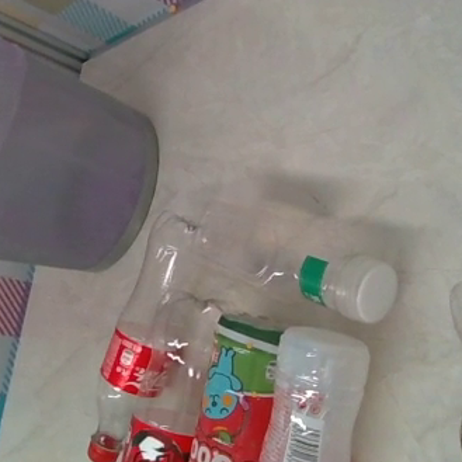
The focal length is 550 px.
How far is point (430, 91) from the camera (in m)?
0.38
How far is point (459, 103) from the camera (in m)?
0.36
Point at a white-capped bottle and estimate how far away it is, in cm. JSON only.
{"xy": [322, 365], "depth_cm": 32.7}
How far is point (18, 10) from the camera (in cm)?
82.1
